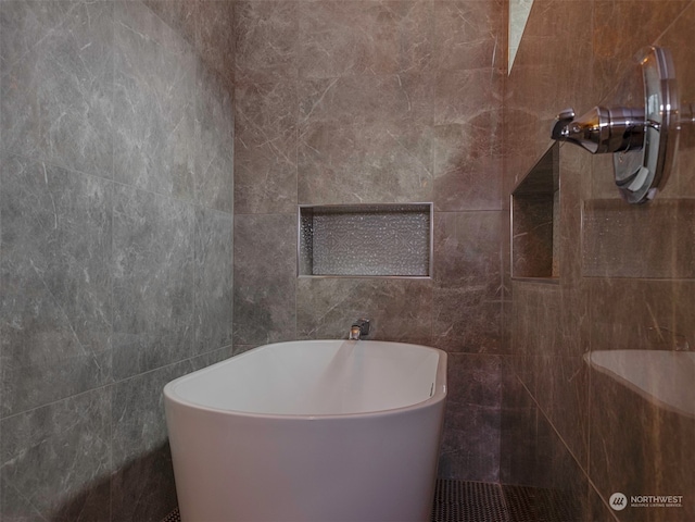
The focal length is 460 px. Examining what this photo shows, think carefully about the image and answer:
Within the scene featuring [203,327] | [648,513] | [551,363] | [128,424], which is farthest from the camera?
[203,327]

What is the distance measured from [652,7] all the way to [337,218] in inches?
76.5

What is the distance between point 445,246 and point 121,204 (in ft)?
4.56

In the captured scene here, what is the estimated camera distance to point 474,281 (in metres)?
2.17

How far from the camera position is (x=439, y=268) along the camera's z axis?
220 centimetres

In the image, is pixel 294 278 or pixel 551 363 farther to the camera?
pixel 294 278

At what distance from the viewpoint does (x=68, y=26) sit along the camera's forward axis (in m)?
1.31

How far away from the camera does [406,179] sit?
2234 millimetres

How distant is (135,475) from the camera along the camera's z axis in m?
1.61

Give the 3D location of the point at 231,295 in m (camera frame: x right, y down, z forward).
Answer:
(-0.59, 0.17, 2.35)

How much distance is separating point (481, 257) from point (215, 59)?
1.55 m

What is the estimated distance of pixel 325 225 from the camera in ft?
8.09

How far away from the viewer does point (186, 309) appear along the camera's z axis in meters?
1.90

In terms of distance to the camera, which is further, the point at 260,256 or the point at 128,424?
the point at 260,256

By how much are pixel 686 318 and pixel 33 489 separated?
144 centimetres

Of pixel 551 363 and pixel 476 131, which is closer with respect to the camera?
pixel 551 363

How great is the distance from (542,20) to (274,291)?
161 cm

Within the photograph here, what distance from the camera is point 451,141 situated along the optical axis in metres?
2.20

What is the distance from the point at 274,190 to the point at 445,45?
3.56 feet

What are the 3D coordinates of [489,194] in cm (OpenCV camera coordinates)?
(66, -31, 216)

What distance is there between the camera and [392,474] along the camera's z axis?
0.97 metres

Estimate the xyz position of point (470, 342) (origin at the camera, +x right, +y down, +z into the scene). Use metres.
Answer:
(0.58, 0.38, 2.17)

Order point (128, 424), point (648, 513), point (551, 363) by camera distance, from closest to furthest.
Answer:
point (648, 513) < point (551, 363) < point (128, 424)
